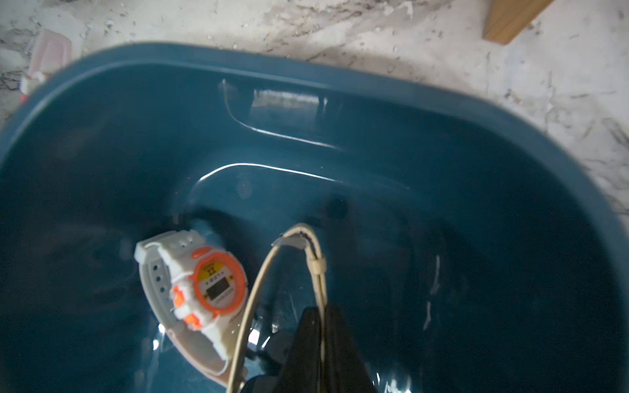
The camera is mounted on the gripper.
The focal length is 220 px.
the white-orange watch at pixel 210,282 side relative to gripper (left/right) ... left
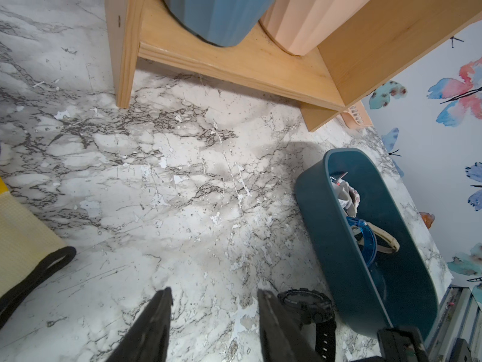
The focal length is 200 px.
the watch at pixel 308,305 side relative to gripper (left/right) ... right
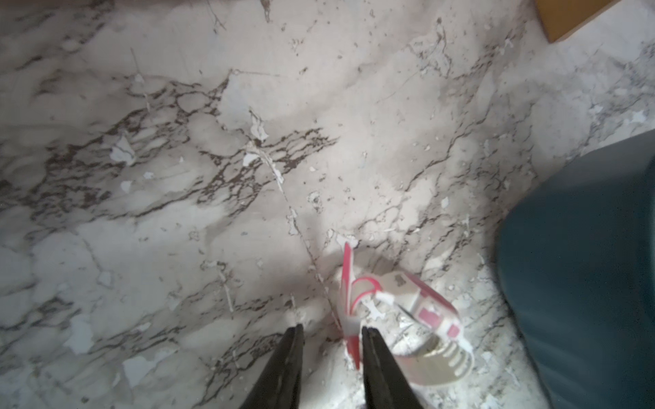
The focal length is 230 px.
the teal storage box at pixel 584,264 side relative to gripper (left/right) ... right
